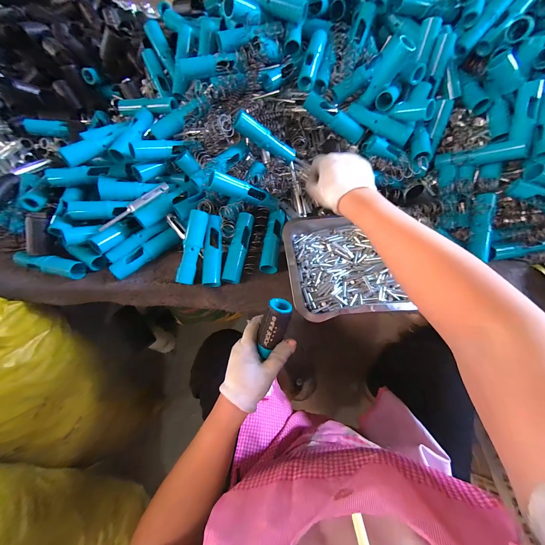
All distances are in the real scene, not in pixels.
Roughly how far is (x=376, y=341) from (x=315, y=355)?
0.276 meters

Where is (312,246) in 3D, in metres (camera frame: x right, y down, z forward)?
(0.069, -0.044, 0.407)

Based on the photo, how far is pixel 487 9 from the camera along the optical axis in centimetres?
42.1

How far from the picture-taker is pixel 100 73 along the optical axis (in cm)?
57.0

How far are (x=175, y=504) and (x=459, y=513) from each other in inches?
11.38

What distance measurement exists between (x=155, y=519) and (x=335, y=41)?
774mm

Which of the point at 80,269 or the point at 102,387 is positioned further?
the point at 102,387

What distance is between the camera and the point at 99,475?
62.5cm

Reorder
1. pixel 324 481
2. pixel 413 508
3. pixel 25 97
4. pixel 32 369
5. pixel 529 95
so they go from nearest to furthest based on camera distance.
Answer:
pixel 413 508 → pixel 324 481 → pixel 529 95 → pixel 32 369 → pixel 25 97

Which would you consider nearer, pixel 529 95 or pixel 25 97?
pixel 529 95

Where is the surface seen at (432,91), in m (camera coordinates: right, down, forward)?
(0.298, -0.337, 0.441)

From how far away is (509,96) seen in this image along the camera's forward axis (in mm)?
419

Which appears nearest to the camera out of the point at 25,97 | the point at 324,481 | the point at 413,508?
the point at 413,508

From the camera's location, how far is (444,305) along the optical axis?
0.249 m

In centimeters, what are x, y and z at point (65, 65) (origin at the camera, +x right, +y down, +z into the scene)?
(-45.8, -46.0, 52.5)

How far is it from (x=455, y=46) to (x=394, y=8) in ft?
0.442

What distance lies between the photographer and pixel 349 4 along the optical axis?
456 millimetres

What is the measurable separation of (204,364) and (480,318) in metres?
0.477

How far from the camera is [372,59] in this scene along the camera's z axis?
416 millimetres

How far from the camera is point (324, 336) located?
3.241 ft

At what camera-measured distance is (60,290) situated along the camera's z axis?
0.418 metres

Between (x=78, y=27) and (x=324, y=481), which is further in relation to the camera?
(x=78, y=27)

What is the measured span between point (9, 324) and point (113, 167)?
1.069ft
